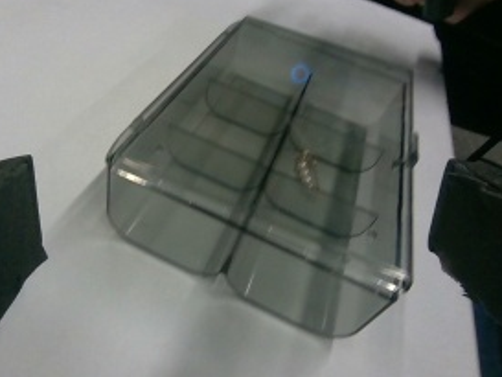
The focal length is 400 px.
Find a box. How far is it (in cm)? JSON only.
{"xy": [236, 124], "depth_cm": 27.4}
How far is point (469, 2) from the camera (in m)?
0.332
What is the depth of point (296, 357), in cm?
16.8
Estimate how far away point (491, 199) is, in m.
0.072
